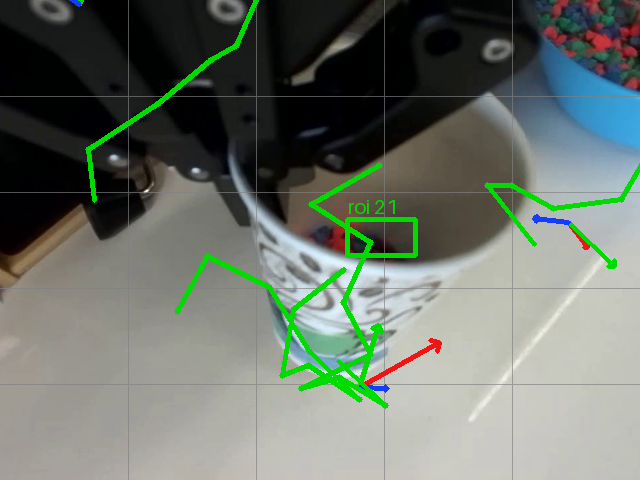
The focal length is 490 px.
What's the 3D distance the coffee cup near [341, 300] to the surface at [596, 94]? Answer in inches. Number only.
6.7
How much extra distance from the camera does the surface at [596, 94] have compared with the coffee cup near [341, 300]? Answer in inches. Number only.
3.0
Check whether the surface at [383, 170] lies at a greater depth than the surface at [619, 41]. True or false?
False
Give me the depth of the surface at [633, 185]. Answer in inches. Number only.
10.0
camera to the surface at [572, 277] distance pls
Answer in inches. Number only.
9.4
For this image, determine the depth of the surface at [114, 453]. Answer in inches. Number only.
9.5
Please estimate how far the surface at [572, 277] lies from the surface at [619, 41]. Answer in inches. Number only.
5.6
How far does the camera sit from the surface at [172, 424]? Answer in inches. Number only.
9.6
